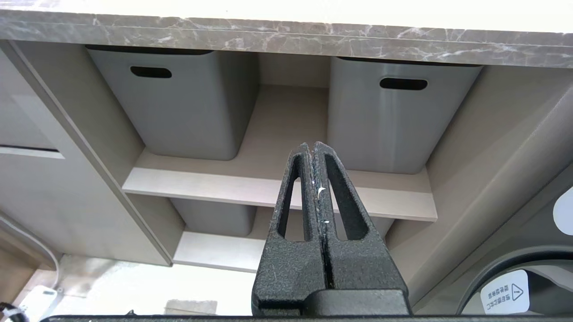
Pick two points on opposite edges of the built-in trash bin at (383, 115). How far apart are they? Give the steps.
Actual span ~ 22.9 cm
Endpoints: (328, 112), (450, 120)
Span in pixels = sqrt((450 - 328)**2 + (120 - 112)**2) = 122 px
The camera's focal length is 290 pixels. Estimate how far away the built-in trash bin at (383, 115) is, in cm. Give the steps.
Depth = focal length * actual span / span in pixels = 290 * 22.9 / 122 = 54.4 cm
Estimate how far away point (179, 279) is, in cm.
96.9
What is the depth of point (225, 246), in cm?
100.7
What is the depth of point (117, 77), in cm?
54.6
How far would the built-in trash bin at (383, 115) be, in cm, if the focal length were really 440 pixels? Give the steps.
Depth = focal length * actual span / span in pixels = 440 * 22.9 / 122 = 82.6 cm
